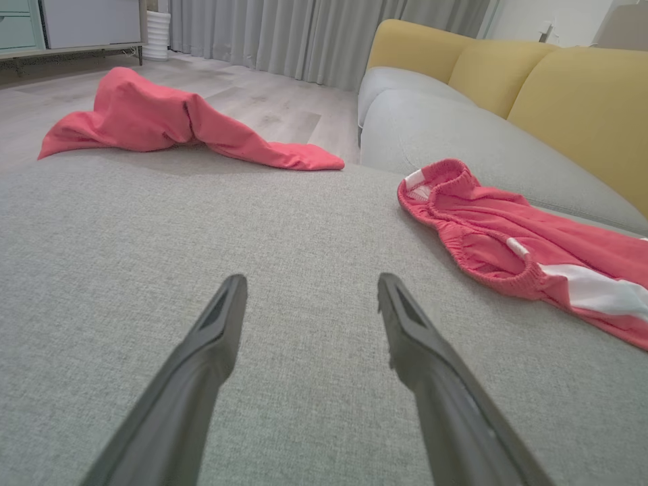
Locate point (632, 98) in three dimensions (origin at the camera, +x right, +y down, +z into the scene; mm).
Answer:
(806, -380, 868)

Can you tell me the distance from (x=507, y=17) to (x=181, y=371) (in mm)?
3368

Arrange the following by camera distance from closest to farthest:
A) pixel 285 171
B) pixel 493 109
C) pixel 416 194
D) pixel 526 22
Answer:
1. pixel 416 194
2. pixel 285 171
3. pixel 493 109
4. pixel 526 22

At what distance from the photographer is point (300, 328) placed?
19.0cm

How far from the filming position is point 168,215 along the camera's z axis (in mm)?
254

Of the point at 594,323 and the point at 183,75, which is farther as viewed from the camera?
the point at 183,75

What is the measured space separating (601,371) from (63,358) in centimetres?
31.0

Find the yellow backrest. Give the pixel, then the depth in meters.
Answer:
[621,101], 0.905 meters

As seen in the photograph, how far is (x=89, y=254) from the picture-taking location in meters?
0.205

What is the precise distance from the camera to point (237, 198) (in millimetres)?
293

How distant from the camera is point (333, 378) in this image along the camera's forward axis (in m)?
0.170

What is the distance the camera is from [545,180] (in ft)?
2.214

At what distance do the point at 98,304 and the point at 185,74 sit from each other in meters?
2.915

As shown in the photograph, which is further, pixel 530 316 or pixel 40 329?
pixel 530 316

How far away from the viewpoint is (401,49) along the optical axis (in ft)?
8.350

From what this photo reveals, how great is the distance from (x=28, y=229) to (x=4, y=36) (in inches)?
80.23

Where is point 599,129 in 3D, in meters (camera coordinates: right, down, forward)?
(0.786, -0.326, 0.956)

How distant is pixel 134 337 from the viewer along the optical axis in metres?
0.167
